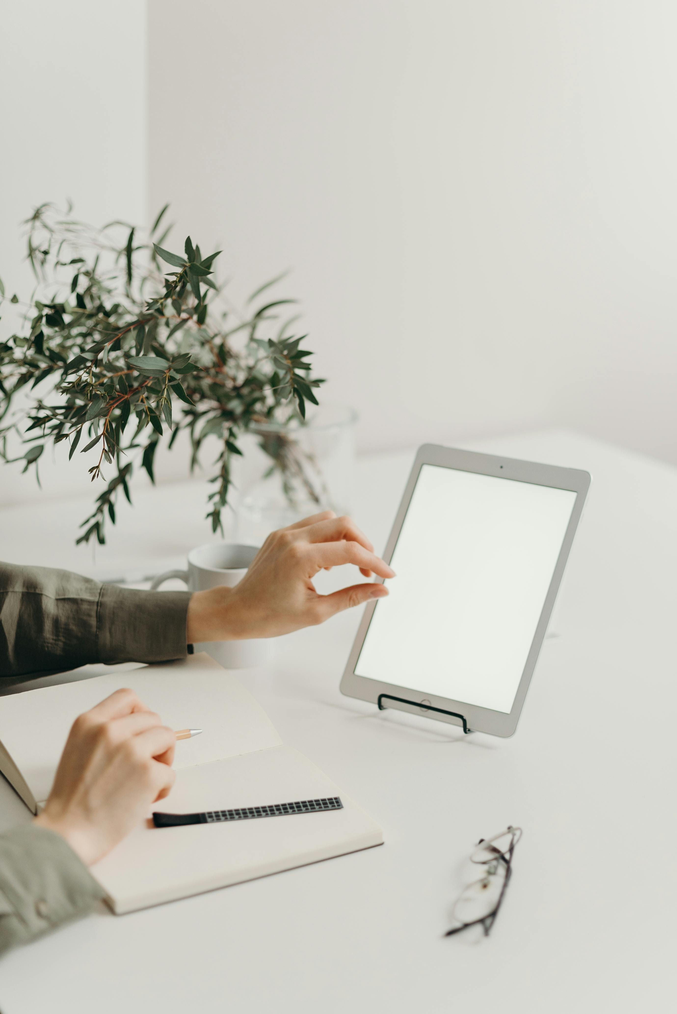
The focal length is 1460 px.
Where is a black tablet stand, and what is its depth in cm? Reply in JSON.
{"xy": [423, 708], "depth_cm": 118.3}
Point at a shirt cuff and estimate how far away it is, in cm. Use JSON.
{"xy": [141, 625], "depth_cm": 120.5}
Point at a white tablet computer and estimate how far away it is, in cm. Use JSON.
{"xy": [466, 588], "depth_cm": 122.0}
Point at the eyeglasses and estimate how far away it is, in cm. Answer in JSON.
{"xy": [487, 884], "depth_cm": 101.4}
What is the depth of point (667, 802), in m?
1.097
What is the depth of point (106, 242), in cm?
163.1
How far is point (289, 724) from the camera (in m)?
1.184
